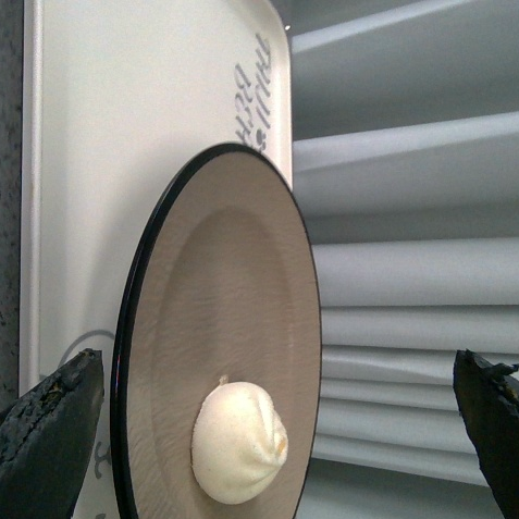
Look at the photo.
Input: Is the tan-brown plate near (x=221, y=301) positioned to the left or right of the gripper in this frame? Reply in plain English.
Output: For the tan-brown plate near (x=221, y=301), it's left.
Input: Along the approach direction, how far is the tan-brown plate near (x=221, y=301) past the fingertips? Reply in plain English.
Output: 12.8 centimeters.
